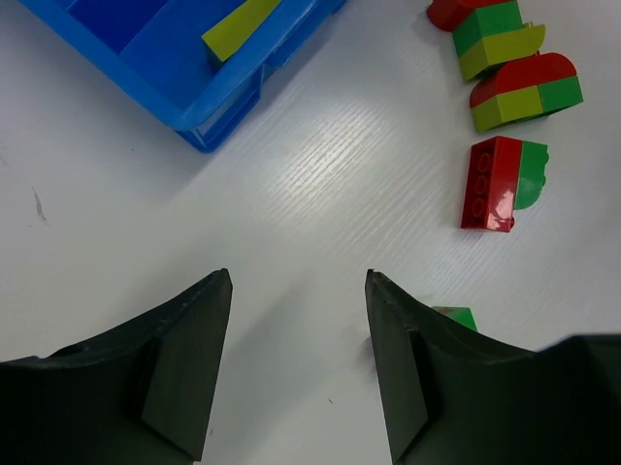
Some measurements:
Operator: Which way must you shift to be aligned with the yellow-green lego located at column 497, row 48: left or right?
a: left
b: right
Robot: b
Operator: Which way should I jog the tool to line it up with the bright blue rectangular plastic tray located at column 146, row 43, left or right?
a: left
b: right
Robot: a
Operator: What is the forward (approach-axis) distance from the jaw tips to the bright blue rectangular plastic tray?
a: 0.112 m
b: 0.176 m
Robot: b
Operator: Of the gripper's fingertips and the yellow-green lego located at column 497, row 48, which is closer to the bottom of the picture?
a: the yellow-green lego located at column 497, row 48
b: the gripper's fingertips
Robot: b
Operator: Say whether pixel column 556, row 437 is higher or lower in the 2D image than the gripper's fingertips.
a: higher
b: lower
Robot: b
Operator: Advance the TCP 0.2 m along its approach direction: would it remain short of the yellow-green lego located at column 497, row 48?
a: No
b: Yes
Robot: a
